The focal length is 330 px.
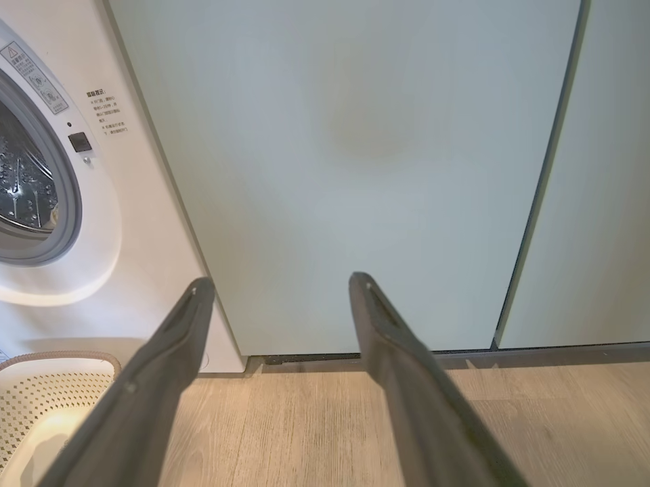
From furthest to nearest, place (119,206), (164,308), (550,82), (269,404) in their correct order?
1. (269,404)
2. (164,308)
3. (119,206)
4. (550,82)

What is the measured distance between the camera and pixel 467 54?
31.8 cm

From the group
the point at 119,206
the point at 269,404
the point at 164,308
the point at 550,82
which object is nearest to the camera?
the point at 550,82

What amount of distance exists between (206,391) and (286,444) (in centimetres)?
19.2

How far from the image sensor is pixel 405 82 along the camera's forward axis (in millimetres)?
330

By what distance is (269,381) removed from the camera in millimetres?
629

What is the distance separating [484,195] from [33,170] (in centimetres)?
59.9

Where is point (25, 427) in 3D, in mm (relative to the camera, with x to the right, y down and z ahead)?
(-577, 358, 554)

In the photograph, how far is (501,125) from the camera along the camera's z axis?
14.12 inches

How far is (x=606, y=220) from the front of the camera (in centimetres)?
42.4

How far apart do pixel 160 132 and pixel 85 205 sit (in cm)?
18.1

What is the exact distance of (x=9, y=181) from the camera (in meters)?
0.444

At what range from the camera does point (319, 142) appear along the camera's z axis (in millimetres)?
360

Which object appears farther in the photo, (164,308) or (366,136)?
(164,308)

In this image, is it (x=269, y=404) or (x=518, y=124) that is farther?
(x=269, y=404)

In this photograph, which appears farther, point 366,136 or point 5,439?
point 5,439

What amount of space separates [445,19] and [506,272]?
0.324 m

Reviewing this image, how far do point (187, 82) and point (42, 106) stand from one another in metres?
0.189

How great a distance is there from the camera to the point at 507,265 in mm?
466

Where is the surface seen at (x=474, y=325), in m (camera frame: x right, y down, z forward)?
(0.228, 0.125, 0.531)

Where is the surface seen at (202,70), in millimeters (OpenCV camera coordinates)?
(-121, -172, 314)

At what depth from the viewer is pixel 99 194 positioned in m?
0.407

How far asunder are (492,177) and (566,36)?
0.142 m
